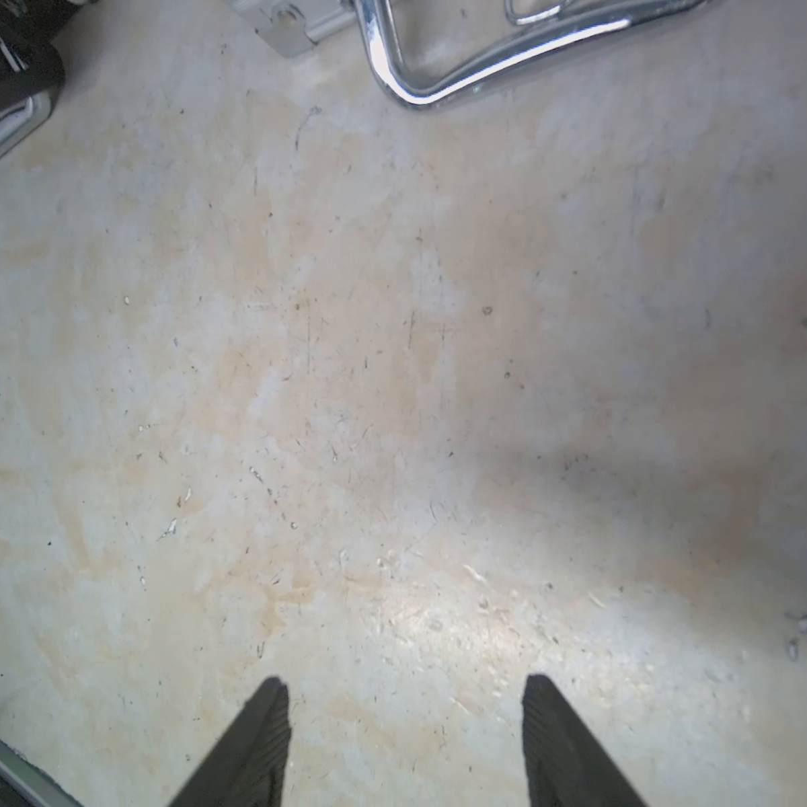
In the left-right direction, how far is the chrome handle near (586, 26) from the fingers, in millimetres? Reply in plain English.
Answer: The arm's lateral step to align the jaws with the chrome handle near (586, 26) is 46 millimetres to the right.
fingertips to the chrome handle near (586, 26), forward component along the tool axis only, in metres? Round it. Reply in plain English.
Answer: Looking down the gripper's axis, the fingertips are behind the chrome handle near (586, 26) by 0.09 metres.
